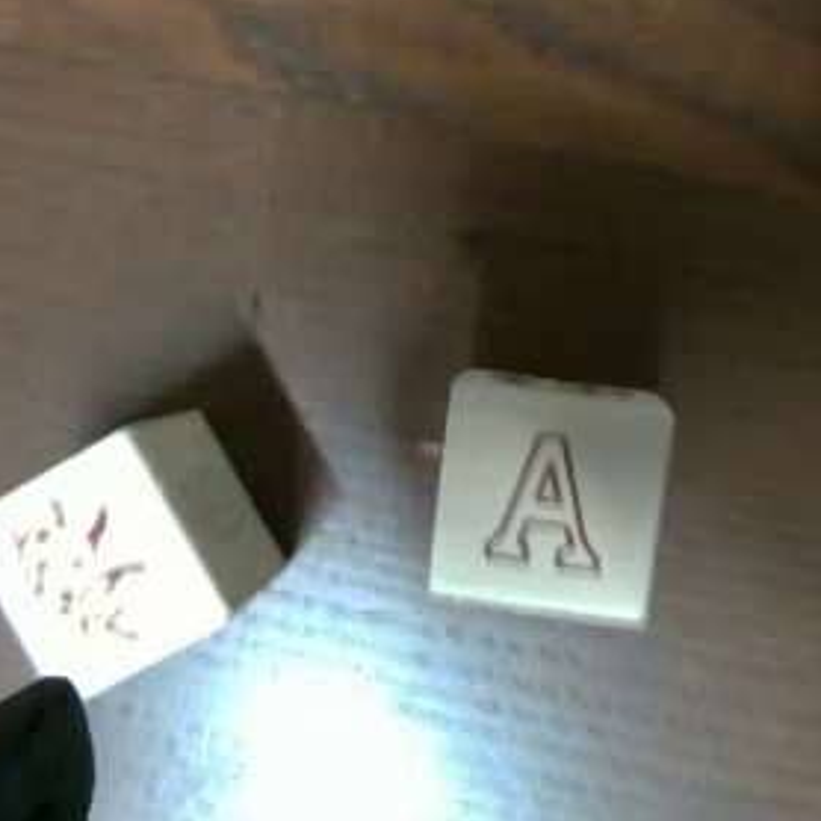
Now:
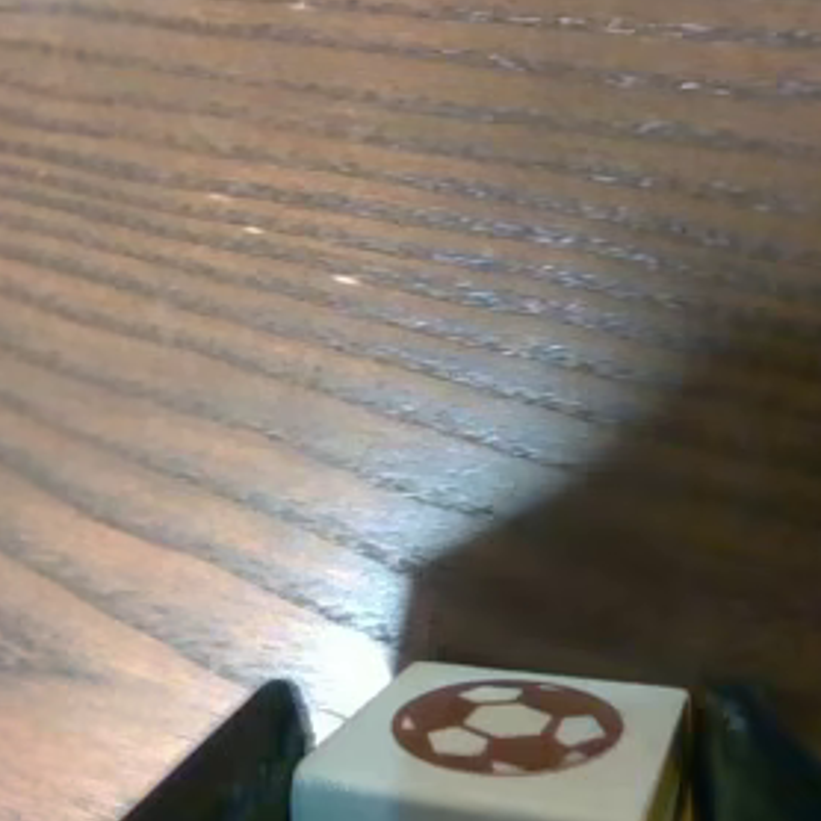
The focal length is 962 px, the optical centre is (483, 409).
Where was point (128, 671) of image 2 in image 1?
out of view
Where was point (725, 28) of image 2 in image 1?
[756, 761]
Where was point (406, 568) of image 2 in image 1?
out of view
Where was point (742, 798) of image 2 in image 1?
on the gripper
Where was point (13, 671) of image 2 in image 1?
out of view
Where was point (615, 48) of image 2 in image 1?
[691, 767]
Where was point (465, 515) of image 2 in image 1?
out of view
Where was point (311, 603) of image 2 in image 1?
out of view
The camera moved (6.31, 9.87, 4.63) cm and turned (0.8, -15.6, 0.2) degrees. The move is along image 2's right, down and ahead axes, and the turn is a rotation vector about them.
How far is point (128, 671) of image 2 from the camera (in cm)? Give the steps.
Same point in image 1: out of view, so can't triangulate
Estimated depth ≈ 12.4 cm
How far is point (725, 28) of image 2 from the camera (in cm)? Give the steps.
Same point in image 1: (756, 761)
Lens distortion: small
Corrected for the turn = (756, 761) rotated by (-0.8, 15.6, -0.2) degrees = (1075, 821)
Parallax in y = 821 − 28 = 793 px
Pixels from centre = 821 − 409 = 412 px
Depth = (focal length × move down − pixels from centre × move ahead) ÷ parallax = (962 × 9.87 − 412 × 4.63) ÷ 793 = (9494.94 − 1907.56) ÷ 793 = 7587.38 ÷ 793 = 9.6 cm
